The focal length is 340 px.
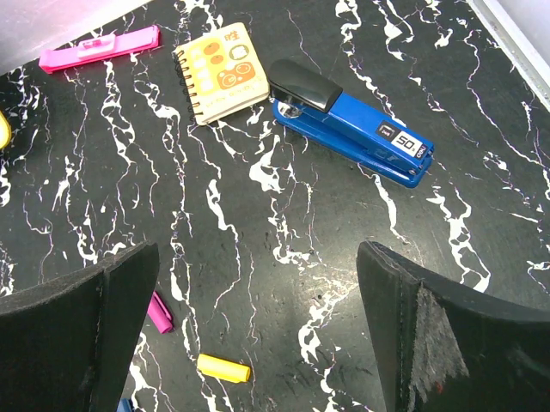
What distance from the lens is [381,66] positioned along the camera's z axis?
0.318m

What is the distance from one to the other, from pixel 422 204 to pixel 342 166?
74 millimetres

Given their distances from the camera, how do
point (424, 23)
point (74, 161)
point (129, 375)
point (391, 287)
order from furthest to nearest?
point (74, 161) > point (424, 23) > point (129, 375) > point (391, 287)

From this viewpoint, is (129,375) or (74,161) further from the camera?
(74,161)

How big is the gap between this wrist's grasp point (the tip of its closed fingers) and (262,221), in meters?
0.151

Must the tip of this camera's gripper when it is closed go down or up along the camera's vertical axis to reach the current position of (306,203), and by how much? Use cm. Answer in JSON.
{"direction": "up", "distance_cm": 2.1}

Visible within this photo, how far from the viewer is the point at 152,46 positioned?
396 millimetres

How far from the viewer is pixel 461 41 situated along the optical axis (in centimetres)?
30.7

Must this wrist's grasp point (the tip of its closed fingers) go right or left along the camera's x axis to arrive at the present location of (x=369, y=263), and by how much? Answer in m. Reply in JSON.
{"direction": "right", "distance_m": 0.044}

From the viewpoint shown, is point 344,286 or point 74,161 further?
point 74,161

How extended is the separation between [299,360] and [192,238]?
14.1 cm

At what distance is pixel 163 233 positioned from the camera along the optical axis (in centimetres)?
32.0

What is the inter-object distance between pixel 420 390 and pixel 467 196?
0.715ft

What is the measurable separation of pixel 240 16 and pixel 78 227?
0.290m

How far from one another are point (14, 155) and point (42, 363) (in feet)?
1.418

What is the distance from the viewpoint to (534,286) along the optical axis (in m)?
0.237

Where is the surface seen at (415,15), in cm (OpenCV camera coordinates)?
(13.6, -18.9, 32.6)

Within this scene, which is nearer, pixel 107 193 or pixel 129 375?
pixel 129 375

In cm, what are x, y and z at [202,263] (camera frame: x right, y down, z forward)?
(-6.5, 4.8, 30.2)

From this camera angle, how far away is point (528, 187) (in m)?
0.257

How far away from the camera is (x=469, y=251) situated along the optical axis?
0.254 m

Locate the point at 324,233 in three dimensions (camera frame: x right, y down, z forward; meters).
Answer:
(0.041, 0.021, 0.284)

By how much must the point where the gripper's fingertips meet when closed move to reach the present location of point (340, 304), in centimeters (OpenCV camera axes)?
(5.9, 5.8, 11.5)

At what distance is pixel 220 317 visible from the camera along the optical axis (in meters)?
0.284

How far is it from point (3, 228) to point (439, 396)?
0.449m

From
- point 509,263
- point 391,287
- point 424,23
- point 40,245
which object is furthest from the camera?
point 40,245

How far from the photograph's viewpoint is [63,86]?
0.417 metres
